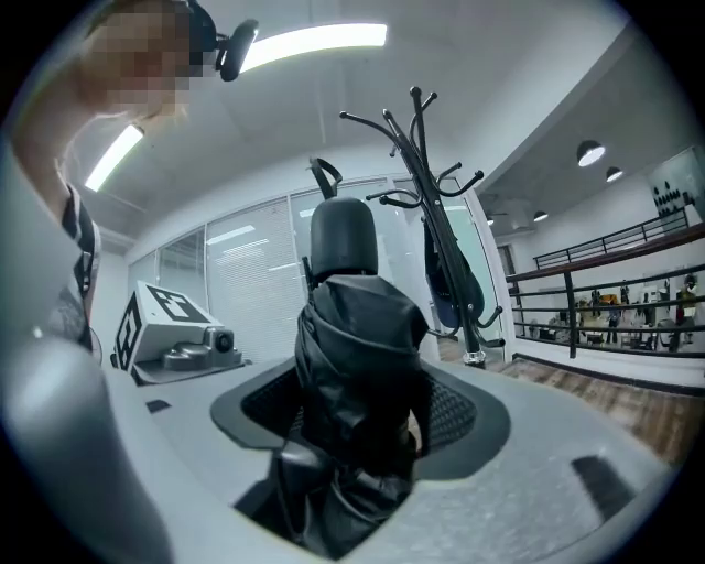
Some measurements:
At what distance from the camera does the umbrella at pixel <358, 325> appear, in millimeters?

Looks like 76 mm.

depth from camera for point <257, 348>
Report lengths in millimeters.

Depth: 1385 mm.

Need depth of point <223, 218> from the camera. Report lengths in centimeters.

155.8 cm or so.

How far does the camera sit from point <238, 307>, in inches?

Somewhere near 56.5 in.

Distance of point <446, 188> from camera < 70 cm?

no

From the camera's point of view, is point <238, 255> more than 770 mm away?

yes

